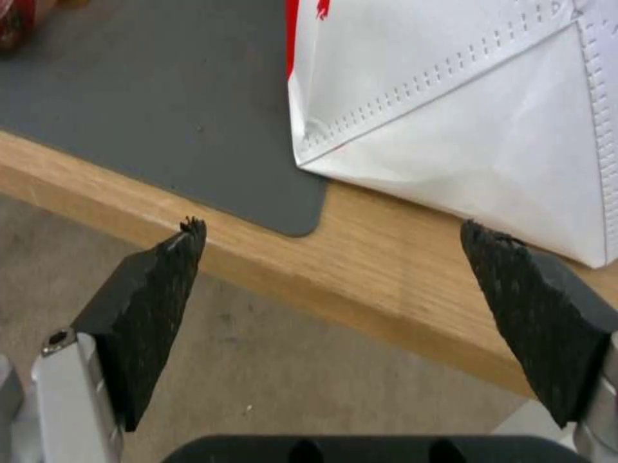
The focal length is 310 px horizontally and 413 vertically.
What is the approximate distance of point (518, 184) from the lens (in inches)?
6.50

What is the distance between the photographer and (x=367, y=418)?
0.799 m

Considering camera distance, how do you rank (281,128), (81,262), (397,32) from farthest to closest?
(81,262), (281,128), (397,32)

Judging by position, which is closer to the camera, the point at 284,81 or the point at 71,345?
the point at 71,345

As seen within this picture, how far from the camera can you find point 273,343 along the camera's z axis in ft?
2.738

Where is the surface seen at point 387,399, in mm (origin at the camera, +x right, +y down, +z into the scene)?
(209, 338, 835)

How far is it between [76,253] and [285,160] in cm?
89.1

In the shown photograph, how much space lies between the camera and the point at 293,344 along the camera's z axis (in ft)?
2.773

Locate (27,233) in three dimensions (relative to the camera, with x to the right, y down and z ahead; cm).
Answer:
(-76.6, 0.4, 84.5)

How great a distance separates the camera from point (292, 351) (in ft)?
2.745

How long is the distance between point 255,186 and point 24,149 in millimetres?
130

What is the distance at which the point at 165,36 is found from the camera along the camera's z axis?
10.15 inches

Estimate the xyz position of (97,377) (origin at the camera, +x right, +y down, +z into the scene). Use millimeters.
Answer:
(-47, 24, 69)

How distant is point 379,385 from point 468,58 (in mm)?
808

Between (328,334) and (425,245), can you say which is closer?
(425,245)

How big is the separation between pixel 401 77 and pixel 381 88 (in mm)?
11

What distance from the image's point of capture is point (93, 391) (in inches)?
2.49

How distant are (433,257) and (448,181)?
3.4 centimetres

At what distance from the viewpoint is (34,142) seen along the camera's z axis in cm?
18.0

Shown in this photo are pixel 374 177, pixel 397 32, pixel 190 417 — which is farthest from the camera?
pixel 190 417

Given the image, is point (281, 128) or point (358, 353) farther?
point (358, 353)

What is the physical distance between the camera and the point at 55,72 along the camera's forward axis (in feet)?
0.692

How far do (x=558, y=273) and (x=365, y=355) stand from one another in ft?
2.754
